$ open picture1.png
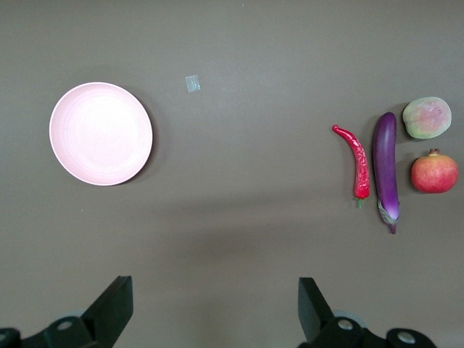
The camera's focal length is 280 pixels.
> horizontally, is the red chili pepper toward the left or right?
right
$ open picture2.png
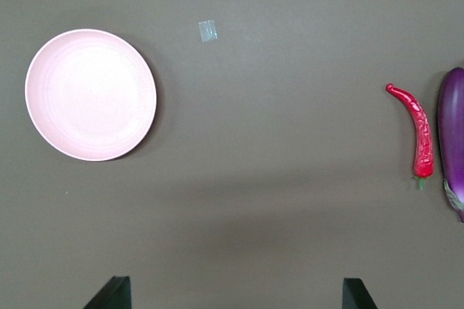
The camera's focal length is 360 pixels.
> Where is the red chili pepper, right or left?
right
